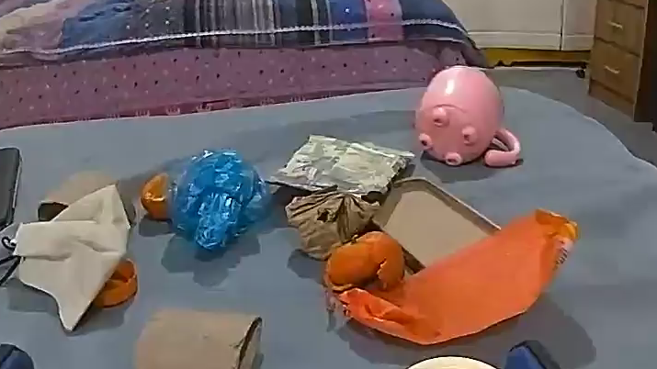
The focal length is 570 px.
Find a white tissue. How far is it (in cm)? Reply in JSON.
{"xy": [83, 251], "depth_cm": 33.5}
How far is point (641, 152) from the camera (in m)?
1.709
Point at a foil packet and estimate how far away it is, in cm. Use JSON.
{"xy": [345, 165], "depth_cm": 44.0}
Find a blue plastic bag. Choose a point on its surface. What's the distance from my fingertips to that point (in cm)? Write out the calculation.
Where the fingertips would meet: pixel (264, 339), depth ≈ 13.1 cm
Blue plastic bag: pixel (220, 200), depth ≈ 37.4 cm
Ahead = object depth - fingertip depth = 37.4 - 13.1 = 24.3 cm
Right of the fingertips ≈ -2.9 cm
Down from the fingertips ≈ -2.9 cm
Distance = sqrt(ahead^2 + right^2 + down^2) = sqrt(24.3^2 + (-2.9)^2 + (-2.9)^2) = 24.6 cm
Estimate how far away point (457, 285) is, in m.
0.305
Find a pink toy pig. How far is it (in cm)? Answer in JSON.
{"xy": [461, 115], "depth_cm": 46.0}
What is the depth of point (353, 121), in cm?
54.8
